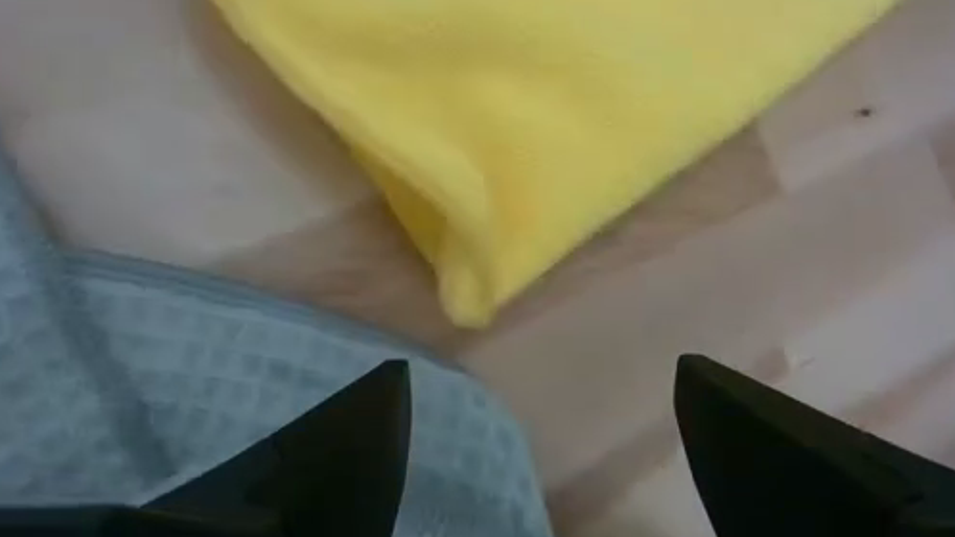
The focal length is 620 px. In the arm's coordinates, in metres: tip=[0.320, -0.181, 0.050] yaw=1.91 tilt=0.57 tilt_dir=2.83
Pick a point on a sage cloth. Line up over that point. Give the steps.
Sage cloth: at (37, 348)
Spot straight below the gripper: (461, 372)
Error right in the image ≈ -0.087 m
Error up in the image ≈ 0.006 m
Image right, in the arm's axes = (cos(yaw), sin(yaw)) = (cos(1.91), sin(1.91)) = (-0.333, 0.943)
Image up, in the arm's axes = (-sin(yaw), cos(yaw)) = (-0.943, -0.333)
Move = error right * image right + error up * image up = -0.087 * (-0.333, 0.943) + 0.006 * (-0.943, -0.333) = (0.023, -0.084) m
New position = tip + move = (0.320, -0.181) + (0.023, -0.084) = (0.343, -0.265) m
Length of the move = sqrt(0.023^2 + (-0.084)^2) = 0.087 m
Already lined up (within 0.02 m)? 0.087 >= 0.02, so no
